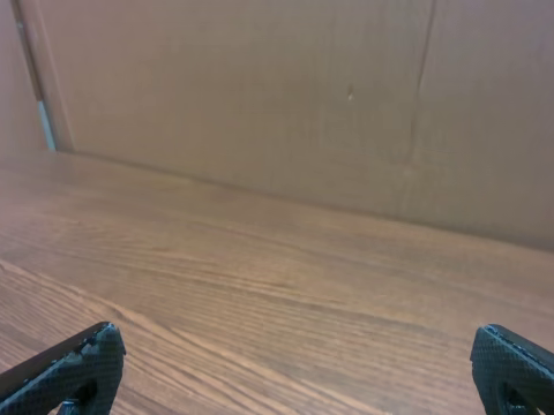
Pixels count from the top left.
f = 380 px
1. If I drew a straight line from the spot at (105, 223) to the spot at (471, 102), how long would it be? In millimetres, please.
They're about 571 mm apart.
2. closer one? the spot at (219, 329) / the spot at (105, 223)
The spot at (219, 329) sits closer.
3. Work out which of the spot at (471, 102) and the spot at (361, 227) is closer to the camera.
The nearer one is the spot at (471, 102).
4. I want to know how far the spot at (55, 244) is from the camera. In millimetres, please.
535 mm, roughly.
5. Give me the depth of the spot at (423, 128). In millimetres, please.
About 541 mm.
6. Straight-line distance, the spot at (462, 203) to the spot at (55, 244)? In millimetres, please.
It comes to 596 mm.
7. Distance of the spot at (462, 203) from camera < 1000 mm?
yes
